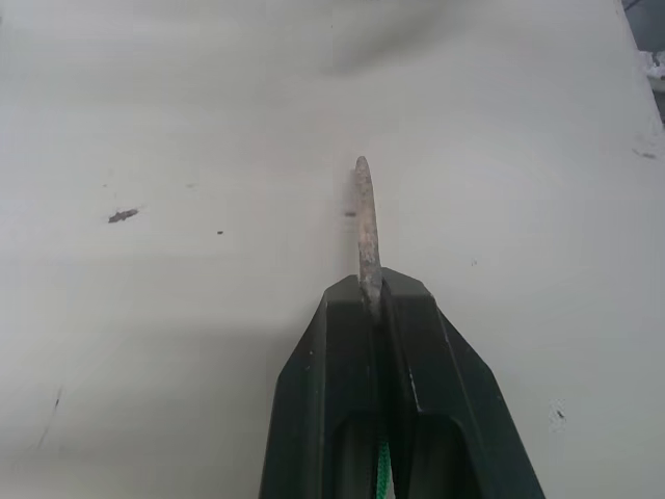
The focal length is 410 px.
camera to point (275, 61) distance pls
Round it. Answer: ~12 cm
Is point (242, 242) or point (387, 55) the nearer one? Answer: point (242, 242)
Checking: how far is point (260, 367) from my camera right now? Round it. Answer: ~9 cm
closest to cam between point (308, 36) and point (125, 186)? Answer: point (125, 186)
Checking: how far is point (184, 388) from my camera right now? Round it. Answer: ~8 cm
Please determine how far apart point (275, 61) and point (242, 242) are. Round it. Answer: ~6 cm
